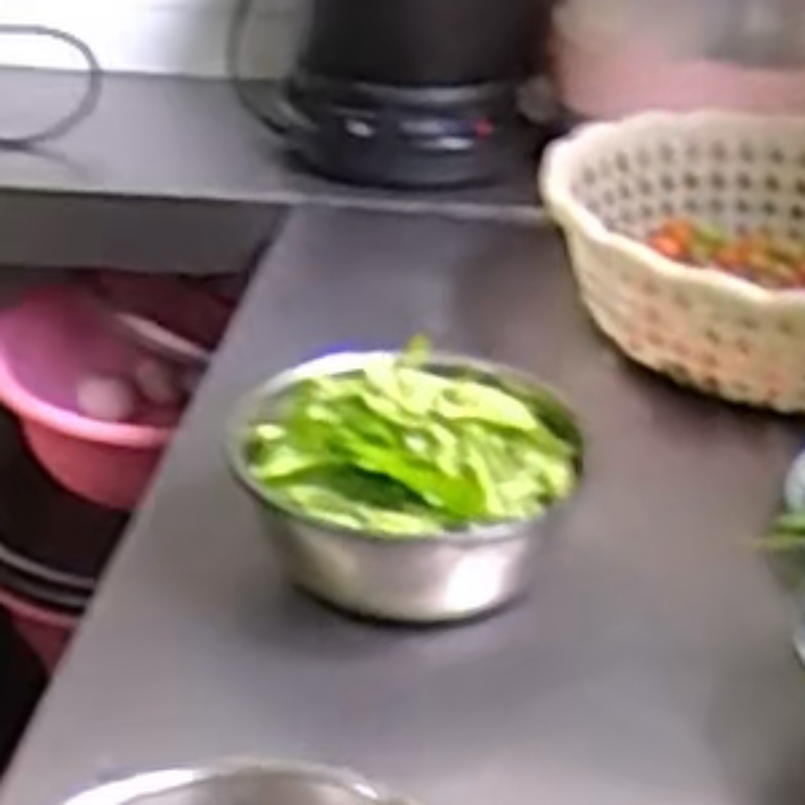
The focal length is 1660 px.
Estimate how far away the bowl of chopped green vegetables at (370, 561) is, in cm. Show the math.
Opposite edges: (230, 463), (585, 463)
Real size: about 18.7 cm
Size in pixels = 585 - 230 = 355 px
Depth = focal length * real size / size in pixels = 1660 * 18.7 / 355 = 87.4 cm
